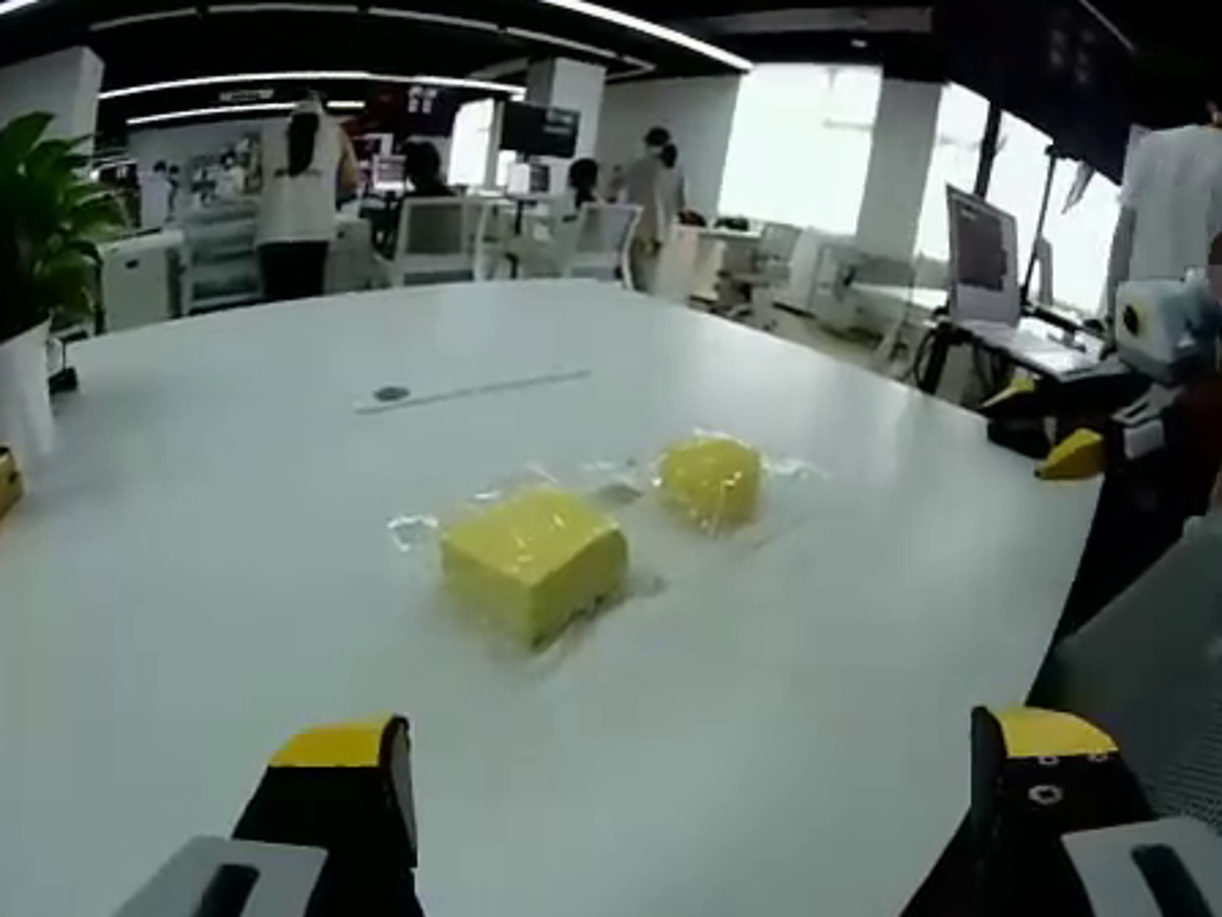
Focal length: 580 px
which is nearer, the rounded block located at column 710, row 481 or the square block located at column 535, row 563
The square block
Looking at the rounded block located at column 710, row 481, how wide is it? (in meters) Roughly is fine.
0.08 meters
